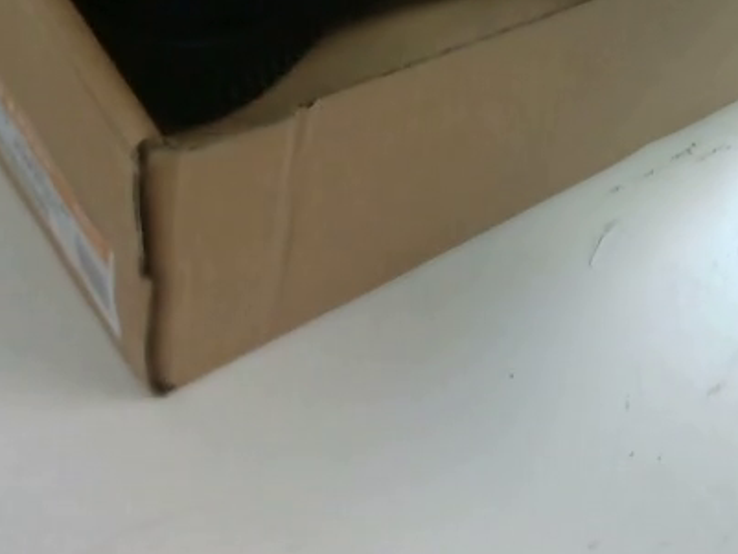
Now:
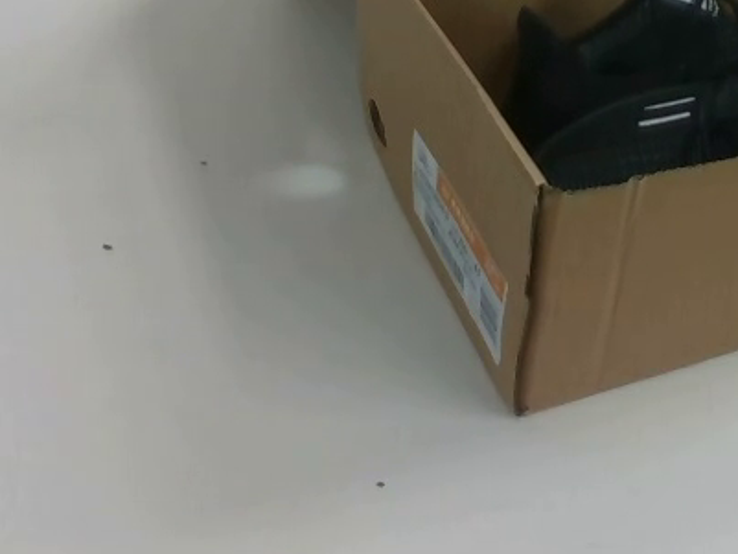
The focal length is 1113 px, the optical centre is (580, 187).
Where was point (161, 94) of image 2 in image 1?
out of view
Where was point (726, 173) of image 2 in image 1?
[437, 72]
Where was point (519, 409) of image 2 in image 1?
[161, 387]
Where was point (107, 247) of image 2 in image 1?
out of view
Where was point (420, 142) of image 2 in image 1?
out of view
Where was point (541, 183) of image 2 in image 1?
[143, 137]
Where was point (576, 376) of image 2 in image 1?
[241, 336]
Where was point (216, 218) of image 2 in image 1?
out of view
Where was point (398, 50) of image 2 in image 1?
out of view
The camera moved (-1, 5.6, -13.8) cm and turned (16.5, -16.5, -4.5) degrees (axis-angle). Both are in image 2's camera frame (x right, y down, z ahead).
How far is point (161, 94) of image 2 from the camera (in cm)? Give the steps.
Match in image 1: out of view, so can't triangulate
Depth ≈ 61.0 cm
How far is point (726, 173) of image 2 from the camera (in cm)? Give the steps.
Match in image 1: (437, 72)
Lens distortion: small
Corrected for the turn = (437, 72) rotated by (-16.5, 16.5, 4.5) degrees = (759, 399)
Shift in y = 399 - 173 = 226 px
Pixels from centre = 399 - 187 = 212 px
Depth = (focal length × move down - pixels from centre × move ahead) / shift = (1113 × 5.6 - 212 × (-13.8)) / 226 = (6232.8 - (-2925.6)) / 226 = 9158.4 / 226 = 40.5 cm
